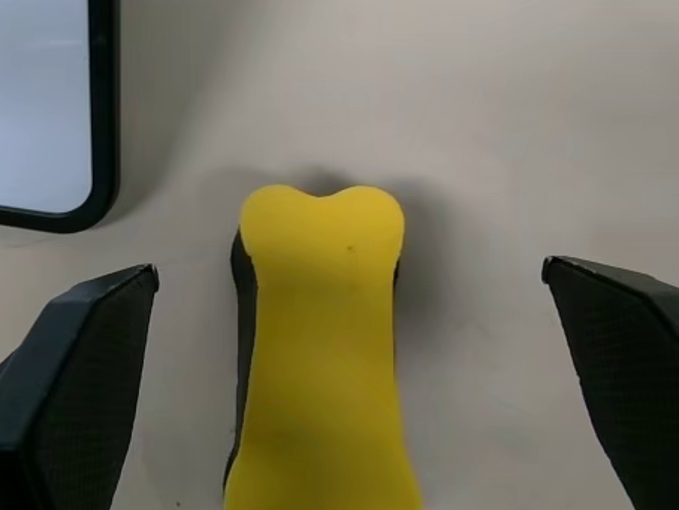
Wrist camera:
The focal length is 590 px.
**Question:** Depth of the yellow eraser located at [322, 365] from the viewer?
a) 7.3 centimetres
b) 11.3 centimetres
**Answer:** b

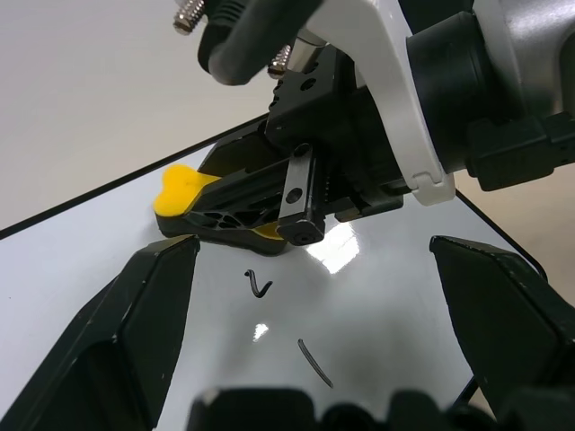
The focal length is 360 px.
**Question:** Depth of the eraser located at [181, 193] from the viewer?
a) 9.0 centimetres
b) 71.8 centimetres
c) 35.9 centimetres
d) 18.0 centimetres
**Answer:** d

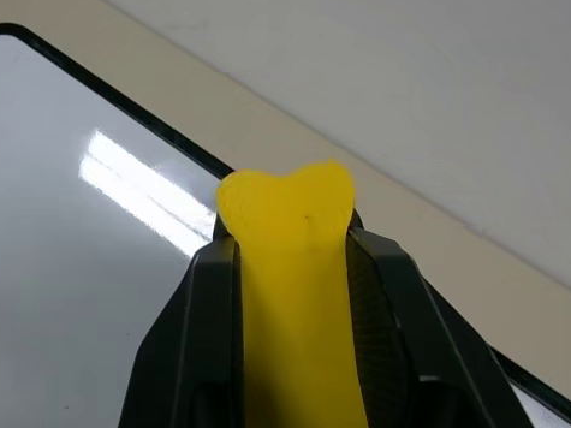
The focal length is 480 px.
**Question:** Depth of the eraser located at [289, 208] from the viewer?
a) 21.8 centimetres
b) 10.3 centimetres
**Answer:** b

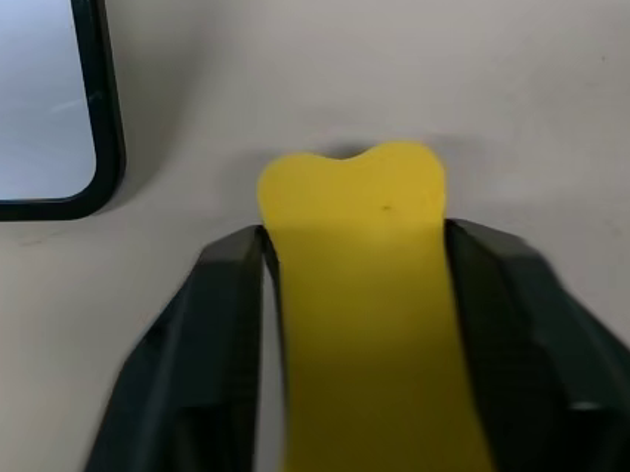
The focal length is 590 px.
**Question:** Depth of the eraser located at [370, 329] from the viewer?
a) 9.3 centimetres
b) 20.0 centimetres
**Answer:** a

